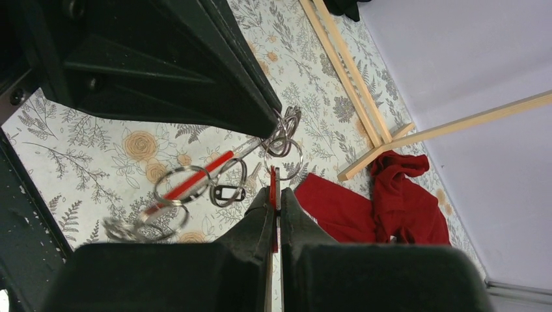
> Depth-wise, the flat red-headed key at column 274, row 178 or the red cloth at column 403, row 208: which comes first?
the flat red-headed key
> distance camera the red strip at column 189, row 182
0.379 m
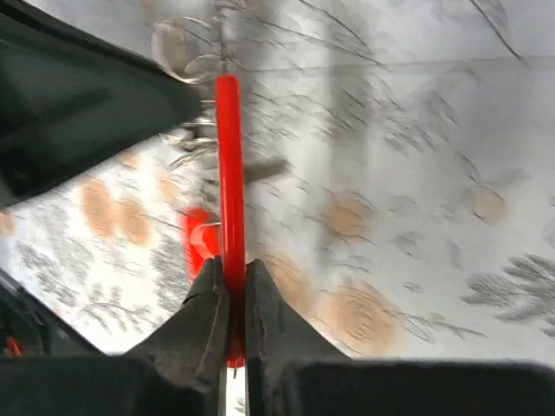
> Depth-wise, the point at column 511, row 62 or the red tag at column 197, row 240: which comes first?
the point at column 511, row 62
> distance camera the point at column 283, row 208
0.193 m
